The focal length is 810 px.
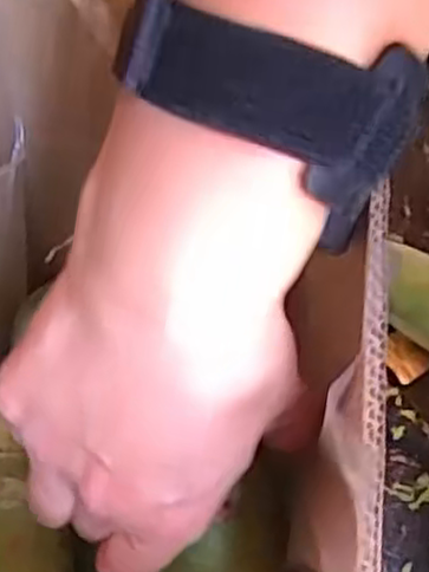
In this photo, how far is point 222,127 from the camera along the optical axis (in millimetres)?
180

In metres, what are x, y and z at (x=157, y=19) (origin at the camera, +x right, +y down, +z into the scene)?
(-0.012, -0.055, 0.178)

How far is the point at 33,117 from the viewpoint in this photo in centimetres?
35.1

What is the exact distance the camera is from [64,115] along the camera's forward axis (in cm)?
35.1

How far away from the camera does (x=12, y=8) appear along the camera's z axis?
1.013 ft

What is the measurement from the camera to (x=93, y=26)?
30.7 cm

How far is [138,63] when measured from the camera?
18.5 centimetres

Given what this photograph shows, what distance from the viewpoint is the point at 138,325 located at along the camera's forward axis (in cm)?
20.8

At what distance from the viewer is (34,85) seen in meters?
0.34

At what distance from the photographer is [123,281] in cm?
20.7
